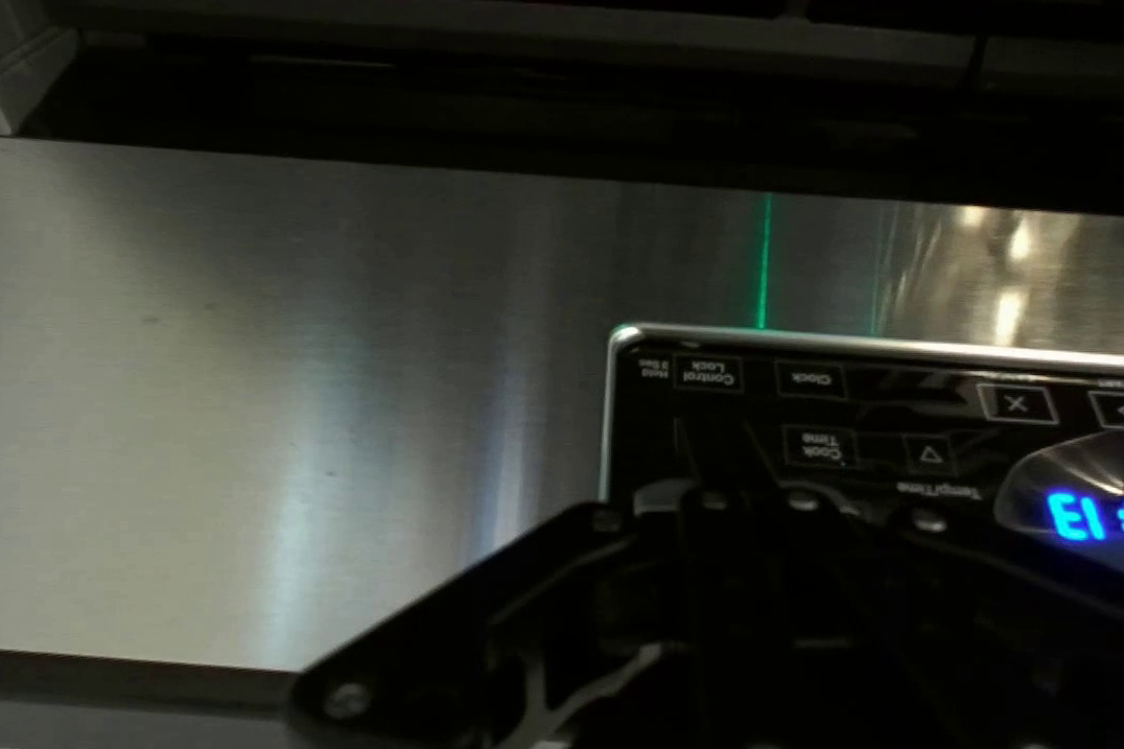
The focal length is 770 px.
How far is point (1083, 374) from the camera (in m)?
0.211
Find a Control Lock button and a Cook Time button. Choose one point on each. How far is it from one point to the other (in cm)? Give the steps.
Control Lock button: pixel (707, 374), depth: about 20.5 cm
Cook Time button: pixel (820, 446), depth: about 19.3 cm
Gap in the image plane: about 3.2 cm
Depth gap = 20.5 - 19.3 = 1.2 cm
Distance = sqrt(gap in the image plane^2 + depth gap^2) = sqrt(3.2^2 + 1.2^2) = 3.4 cm
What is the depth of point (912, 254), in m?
0.235
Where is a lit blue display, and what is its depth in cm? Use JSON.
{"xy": [1108, 516], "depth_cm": 18.6}
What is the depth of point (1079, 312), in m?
0.223
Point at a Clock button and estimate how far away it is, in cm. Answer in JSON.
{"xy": [811, 381], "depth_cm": 20.5}
